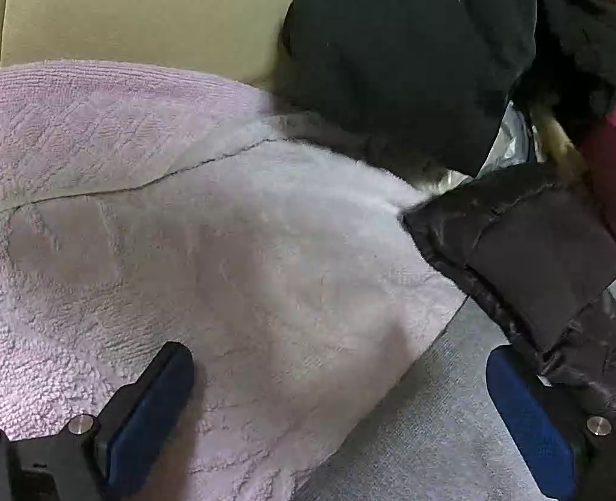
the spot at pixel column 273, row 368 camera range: 0.126 meters.
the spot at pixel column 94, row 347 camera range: 0.101 meters.
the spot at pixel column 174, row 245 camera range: 0.140 meters.
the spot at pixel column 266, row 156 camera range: 0.208 meters.
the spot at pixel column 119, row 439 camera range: 0.067 meters.
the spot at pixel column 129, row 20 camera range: 0.166 meters.
